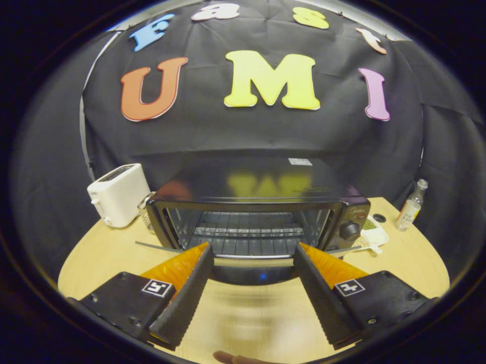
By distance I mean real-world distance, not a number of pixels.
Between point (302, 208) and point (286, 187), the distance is 1.9 in.
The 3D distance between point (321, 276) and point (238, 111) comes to 21.8 in.
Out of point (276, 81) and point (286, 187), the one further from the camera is point (276, 81).
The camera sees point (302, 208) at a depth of 7.7 in.
